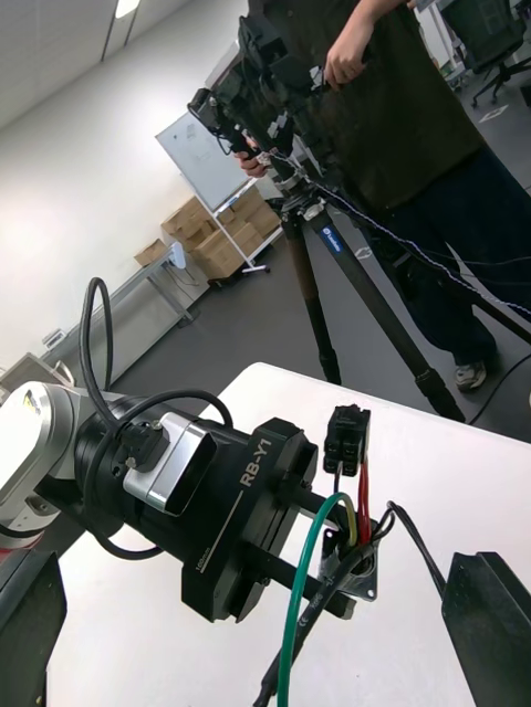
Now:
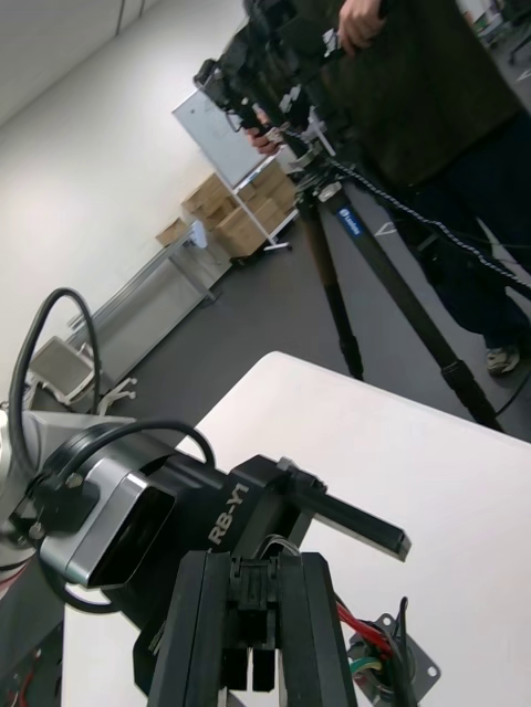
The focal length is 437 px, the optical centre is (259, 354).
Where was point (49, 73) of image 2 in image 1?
[33, 94]
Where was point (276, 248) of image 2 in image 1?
[253, 270]
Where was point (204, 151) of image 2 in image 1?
[185, 175]
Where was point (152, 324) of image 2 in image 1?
[128, 343]
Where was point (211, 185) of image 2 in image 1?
[191, 207]
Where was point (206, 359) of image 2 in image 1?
[183, 378]
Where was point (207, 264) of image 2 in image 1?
[185, 285]
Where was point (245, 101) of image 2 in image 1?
[237, 126]
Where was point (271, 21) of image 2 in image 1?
[264, 58]
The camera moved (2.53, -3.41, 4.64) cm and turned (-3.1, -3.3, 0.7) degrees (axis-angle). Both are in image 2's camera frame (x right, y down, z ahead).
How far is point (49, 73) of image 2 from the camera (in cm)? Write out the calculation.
Same point in image 1: (33, 94)
Lens distortion: too large to triangulate
Depth by eye ~ 440.9 cm
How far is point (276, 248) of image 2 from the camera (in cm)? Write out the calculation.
Same point in image 1: (253, 270)
Lens distortion: small
With the camera's turn undone = (253, 270) rotated by (3.1, 3.3, -0.7) degrees = (277, 245)
Parallax in y = 245 - 248 = -3 px, too small to triangulate
Depth by eye ~ 496.6 cm
